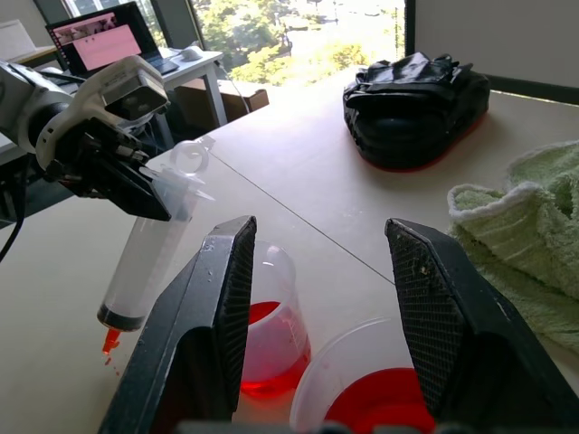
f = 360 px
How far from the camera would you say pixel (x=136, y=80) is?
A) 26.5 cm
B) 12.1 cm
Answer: A
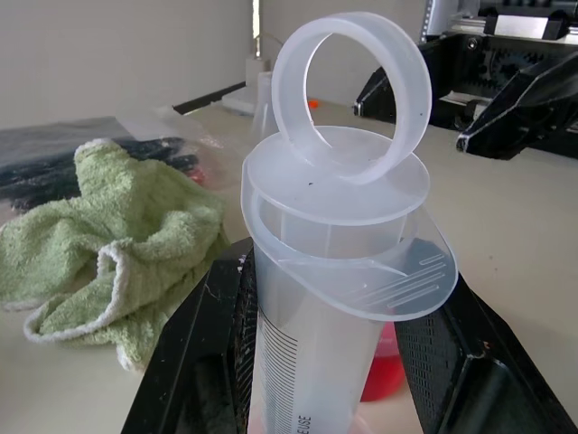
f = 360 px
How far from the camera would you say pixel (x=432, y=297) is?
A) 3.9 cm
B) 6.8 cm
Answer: B
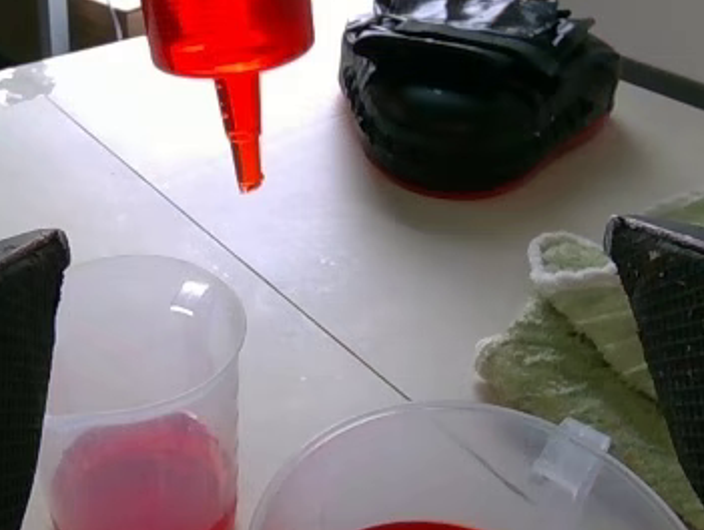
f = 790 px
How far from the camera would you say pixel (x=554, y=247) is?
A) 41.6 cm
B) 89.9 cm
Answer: A
